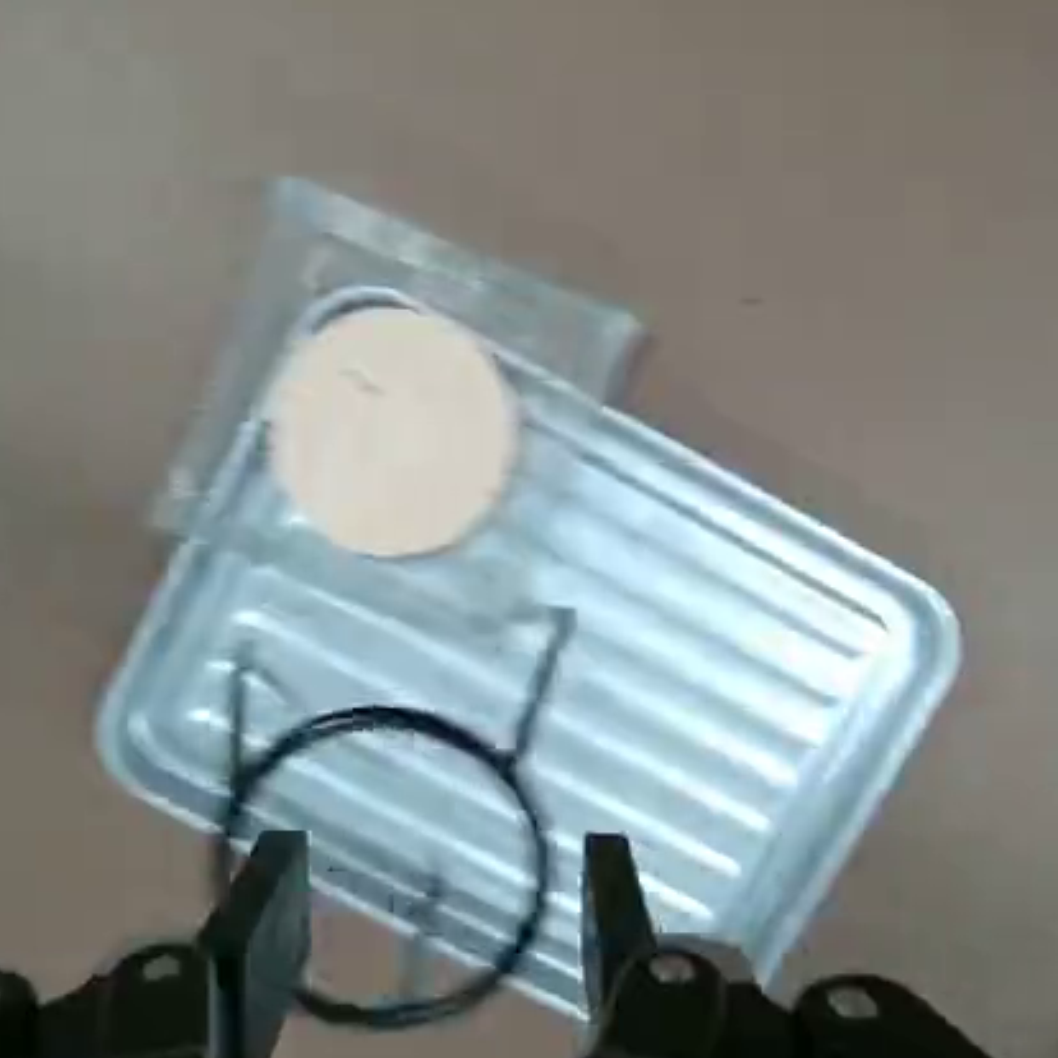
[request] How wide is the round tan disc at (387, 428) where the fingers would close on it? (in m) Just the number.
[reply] 0.08
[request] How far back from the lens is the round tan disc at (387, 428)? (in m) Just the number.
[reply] 0.34
